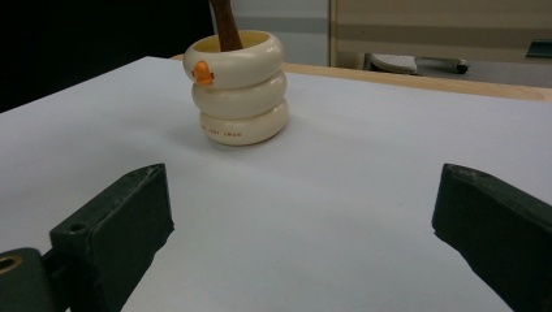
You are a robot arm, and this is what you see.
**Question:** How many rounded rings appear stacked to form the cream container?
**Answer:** Three rings

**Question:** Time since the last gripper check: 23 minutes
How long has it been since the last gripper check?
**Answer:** It has been 23 minutes since the last gripper check.

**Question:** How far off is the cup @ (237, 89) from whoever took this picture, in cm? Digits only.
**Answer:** 26.8

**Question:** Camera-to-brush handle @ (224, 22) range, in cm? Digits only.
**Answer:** 27.9

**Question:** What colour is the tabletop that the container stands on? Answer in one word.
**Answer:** White

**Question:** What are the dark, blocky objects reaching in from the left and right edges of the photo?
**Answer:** Gripper fingers

